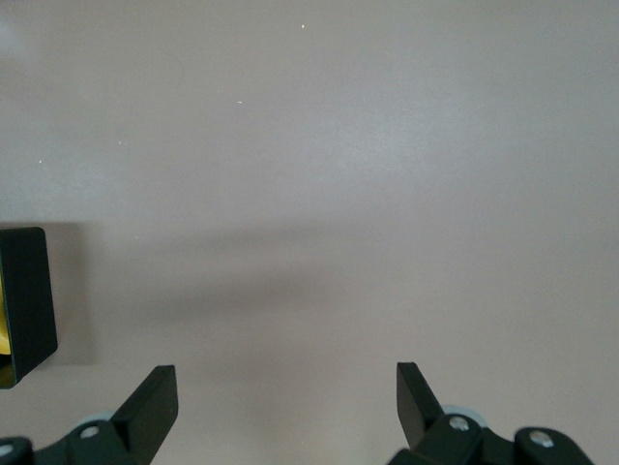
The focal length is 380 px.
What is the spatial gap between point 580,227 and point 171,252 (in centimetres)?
66.4

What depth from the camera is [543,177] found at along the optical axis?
58.1cm

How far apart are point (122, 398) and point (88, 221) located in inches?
12.71

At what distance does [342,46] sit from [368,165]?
0.597 feet

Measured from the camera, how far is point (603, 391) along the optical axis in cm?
62.7

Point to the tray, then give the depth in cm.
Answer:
(26, 295), 58.5 cm

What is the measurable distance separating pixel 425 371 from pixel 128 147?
0.618m

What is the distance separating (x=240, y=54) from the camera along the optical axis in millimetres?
574

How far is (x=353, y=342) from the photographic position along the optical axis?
63.4 cm

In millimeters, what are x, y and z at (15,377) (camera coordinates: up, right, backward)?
(-219, -453, -567)

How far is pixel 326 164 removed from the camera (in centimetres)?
59.2

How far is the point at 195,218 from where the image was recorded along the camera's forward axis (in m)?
0.614

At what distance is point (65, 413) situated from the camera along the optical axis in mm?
679

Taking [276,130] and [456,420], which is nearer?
[456,420]

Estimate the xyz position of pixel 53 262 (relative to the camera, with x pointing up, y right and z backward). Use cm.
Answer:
(-4.8, -44.4, -63.7)

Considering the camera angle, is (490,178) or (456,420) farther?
(490,178)

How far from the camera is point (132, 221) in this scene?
62.0 centimetres

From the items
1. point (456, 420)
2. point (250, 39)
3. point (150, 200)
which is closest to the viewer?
point (456, 420)
